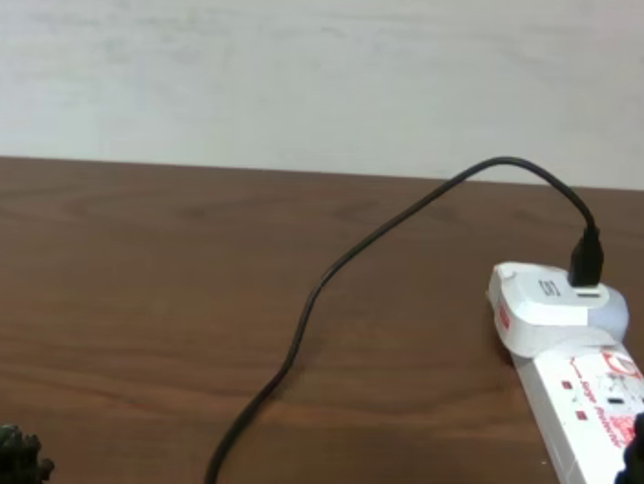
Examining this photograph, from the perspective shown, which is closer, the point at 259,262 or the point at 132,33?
the point at 259,262

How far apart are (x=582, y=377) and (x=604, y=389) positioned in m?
0.013

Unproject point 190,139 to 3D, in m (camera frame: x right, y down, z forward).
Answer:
(-0.135, -0.105, 0.613)

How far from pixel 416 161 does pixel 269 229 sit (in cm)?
19.5

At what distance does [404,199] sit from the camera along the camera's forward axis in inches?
22.66

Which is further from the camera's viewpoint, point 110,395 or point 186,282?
point 186,282

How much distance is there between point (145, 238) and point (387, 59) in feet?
0.928

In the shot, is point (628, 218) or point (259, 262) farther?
point (628, 218)

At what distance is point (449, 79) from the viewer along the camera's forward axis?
0.580 metres

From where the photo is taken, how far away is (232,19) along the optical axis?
0.557 m

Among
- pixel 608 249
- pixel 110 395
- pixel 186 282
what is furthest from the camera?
pixel 608 249

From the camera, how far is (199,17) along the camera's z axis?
1.826 ft

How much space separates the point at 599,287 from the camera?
34.8 centimetres

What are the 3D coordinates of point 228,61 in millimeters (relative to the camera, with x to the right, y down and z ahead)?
(-90, -174, 575)

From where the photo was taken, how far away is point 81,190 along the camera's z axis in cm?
56.1

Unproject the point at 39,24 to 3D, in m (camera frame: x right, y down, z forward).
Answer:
(-0.268, -0.205, 0.562)

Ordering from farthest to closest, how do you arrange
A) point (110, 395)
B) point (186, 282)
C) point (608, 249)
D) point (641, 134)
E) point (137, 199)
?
point (641, 134) > point (137, 199) > point (608, 249) > point (186, 282) > point (110, 395)

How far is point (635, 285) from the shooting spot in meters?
0.459

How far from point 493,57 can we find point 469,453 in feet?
1.308

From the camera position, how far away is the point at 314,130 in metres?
0.607

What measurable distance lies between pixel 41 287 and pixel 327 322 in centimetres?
20.7

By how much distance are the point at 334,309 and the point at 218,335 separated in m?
0.083

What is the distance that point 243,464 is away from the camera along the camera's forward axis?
11.56 inches
